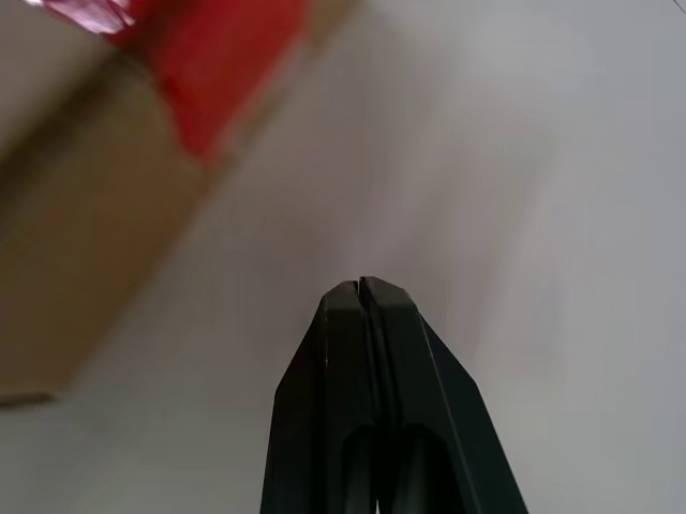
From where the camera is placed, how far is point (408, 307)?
7.4 cm

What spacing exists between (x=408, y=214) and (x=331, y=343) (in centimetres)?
6.8

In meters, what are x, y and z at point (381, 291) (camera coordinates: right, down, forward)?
(0.009, 0.007, 0.080)

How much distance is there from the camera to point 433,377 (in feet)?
0.204

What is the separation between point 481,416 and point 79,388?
83mm

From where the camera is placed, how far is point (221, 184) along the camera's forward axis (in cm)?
11.2

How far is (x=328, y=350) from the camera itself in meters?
0.066

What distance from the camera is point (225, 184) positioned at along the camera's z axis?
112mm

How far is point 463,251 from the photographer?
12.4cm

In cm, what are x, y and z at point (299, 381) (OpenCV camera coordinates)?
(-0.5, 1.9, 6.5)

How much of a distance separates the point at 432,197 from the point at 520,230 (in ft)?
0.096

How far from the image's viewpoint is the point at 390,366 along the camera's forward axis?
63mm

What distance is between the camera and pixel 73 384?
0.092 m

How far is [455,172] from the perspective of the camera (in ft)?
0.439

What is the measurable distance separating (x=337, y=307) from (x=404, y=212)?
59 millimetres

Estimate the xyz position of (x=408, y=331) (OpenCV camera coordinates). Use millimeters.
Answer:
(12, 12, 69)
